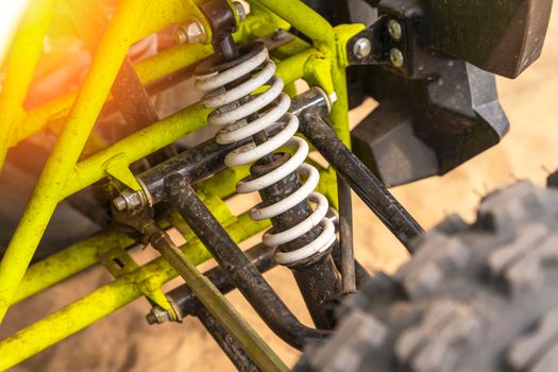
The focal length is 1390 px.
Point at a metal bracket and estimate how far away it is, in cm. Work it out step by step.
Pixel: (381, 44)
Opposite edges: (347, 53), (407, 37)
Span in the image = √((407 − 347)² + (53 − 37)²) = 62 px
Physical span ≈ 7.2 cm
Depth = focal length × physical span ÷ span in the image = 1390 × 7.2 ÷ 62 = 161.4 cm
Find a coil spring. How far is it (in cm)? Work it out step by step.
Pixel: (259, 119)
Opposite edges: (230, 62), (313, 255)
Span in the image = √((313 − 230)² + (255 − 62)²) = 210 px
Physical span ≈ 21.6 cm
Depth = focal length × physical span ÷ span in the image = 1390 × 21.6 ÷ 210 = 143.0 cm
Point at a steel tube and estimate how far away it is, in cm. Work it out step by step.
Pixel: (241, 269)
Opposite edges: (173, 190), (303, 345)
Span in the image = √((303 − 173)² + (345 − 190)²) = 202 px
Physical span ≈ 20.7 cm
Depth = focal length × physical span ÷ span in the image = 1390 × 20.7 ÷ 202 = 142.4 cm
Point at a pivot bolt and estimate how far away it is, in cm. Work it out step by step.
Pixel: (129, 200)
Opposite edges: (113, 203), (144, 198)
Span in the image = √((144 − 113)² + (203 − 198)²) = 31 px
Physical span ≈ 3.3 cm
Depth = focal length × physical span ÷ span in the image = 1390 × 3.3 ÷ 31 = 148.0 cm
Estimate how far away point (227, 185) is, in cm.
173.1
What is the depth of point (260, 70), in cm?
144.3
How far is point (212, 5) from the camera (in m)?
1.42
